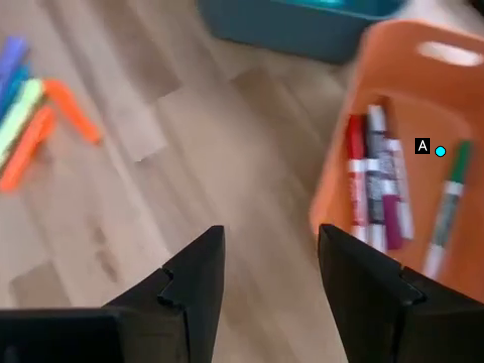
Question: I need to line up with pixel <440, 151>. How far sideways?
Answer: Right 17.4cm

